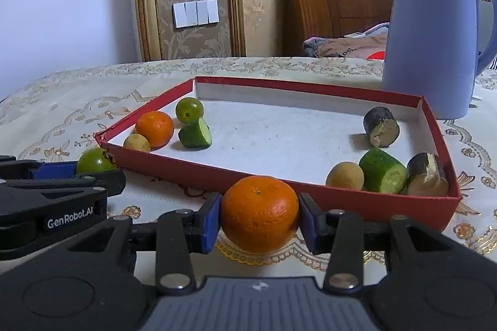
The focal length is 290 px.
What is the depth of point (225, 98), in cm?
40.3
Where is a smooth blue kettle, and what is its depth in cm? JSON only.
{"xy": [433, 59], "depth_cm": 32.2}
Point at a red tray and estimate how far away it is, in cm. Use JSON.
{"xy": [287, 130], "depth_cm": 32.1}
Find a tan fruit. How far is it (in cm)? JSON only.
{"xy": [347, 174], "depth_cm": 20.2}
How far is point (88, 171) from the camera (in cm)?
18.7
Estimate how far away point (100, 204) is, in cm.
13.7
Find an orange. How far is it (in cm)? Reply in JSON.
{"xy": [259, 208], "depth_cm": 11.9}
